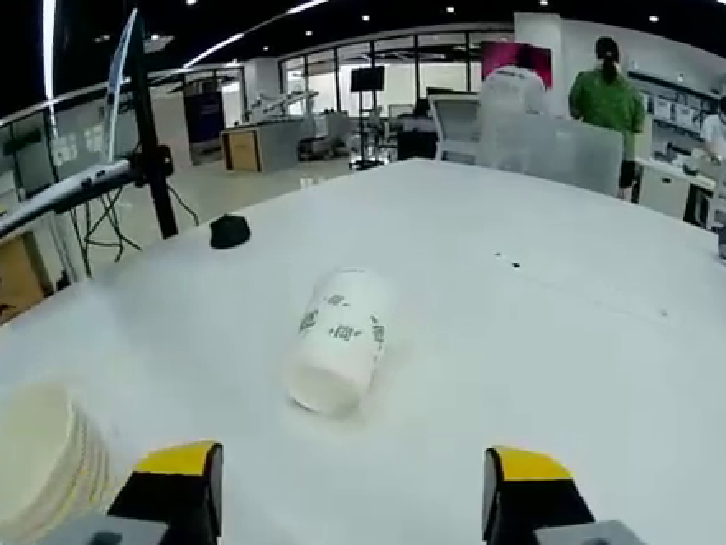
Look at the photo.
The distance from the camera to the loose cup near (338,341) is 0.21 m.
The depth of point (188,479) is 0.07 m.
Point (448,78) appears at a camera distance of 4.51 m.
The depth of point (165,387) is 0.24 m.
The distance from the camera to point (316,535) is 0.14 m.
From point (170,116) to the loose cup near (338,341) it is 6.36 m.
Point (382,158) lies at roughly 4.56 m from the camera.
Point (170,116) sits 4.90 m from the camera.
